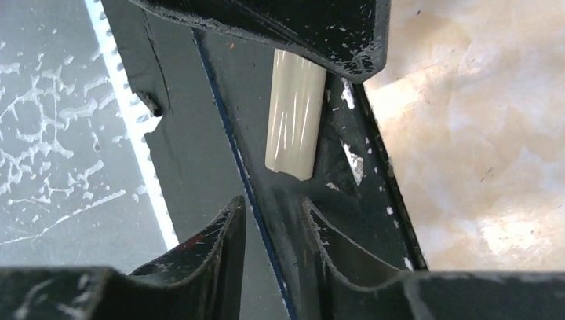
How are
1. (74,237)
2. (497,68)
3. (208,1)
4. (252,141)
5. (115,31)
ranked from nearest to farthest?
1. (208,1)
2. (497,68)
3. (252,141)
4. (115,31)
5. (74,237)

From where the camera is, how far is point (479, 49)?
0.392 ft

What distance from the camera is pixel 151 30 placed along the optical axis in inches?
6.88

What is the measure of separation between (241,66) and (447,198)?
0.11 metres

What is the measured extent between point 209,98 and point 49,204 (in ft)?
0.52

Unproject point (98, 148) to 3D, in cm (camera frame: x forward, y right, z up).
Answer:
(20.5, -11.2, 0.7)

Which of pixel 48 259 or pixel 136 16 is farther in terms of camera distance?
pixel 48 259

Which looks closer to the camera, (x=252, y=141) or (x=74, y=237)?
(x=252, y=141)

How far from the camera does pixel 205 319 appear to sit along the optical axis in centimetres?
6.2

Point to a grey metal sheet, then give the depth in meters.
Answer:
[18, 123], 0.238 meters

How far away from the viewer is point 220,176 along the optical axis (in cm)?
16.8

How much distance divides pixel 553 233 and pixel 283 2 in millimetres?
119

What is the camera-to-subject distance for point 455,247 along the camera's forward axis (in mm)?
132

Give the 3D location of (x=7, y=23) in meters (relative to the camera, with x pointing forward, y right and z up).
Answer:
(0.230, -0.190, 0.094)

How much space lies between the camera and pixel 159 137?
18.2cm

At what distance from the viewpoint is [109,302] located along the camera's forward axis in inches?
1.31

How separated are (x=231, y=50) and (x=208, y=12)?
0.255 feet

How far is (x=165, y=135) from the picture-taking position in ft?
0.59
